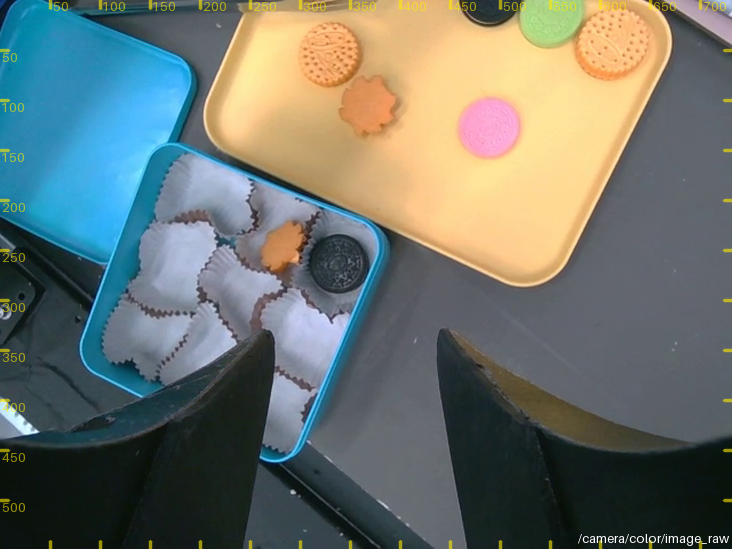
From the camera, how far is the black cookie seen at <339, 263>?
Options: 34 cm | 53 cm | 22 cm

34 cm

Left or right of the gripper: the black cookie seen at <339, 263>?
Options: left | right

left

